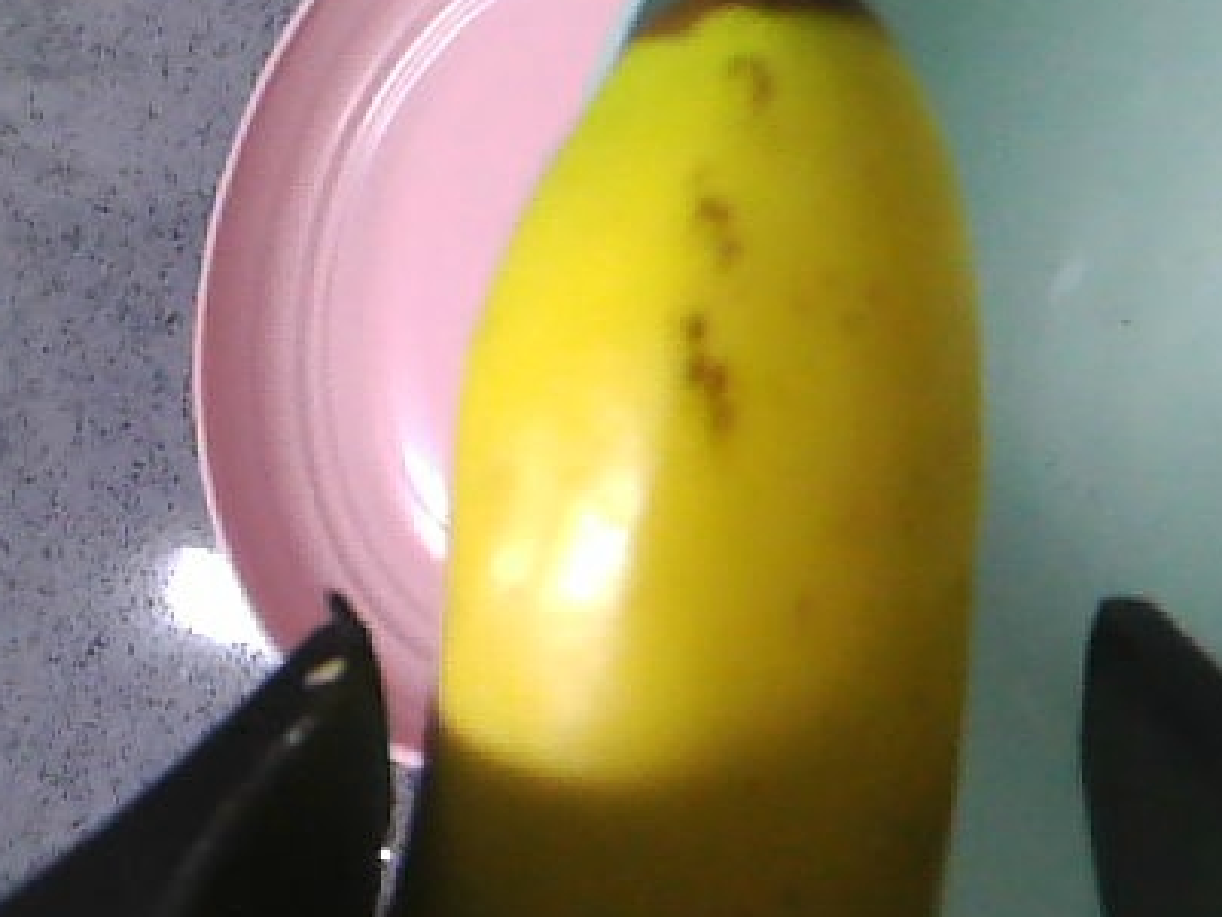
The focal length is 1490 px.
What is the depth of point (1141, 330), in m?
0.233
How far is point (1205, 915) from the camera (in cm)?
8.6
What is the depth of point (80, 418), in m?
0.455
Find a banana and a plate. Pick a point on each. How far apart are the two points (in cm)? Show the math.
Banana: at (674, 869), depth ~ 9.2 cm
Plate: at (431, 71), depth ~ 36.6 cm
Offset in the image plane ~ 11.5 cm
Depth offset = 36.6 - 9.2 = 27.4 cm
Total distance = sqrt(offset in the image plane**2 + depth offset**2) = sqrt(11.5**2 + 27.4**2) = 29.7 cm
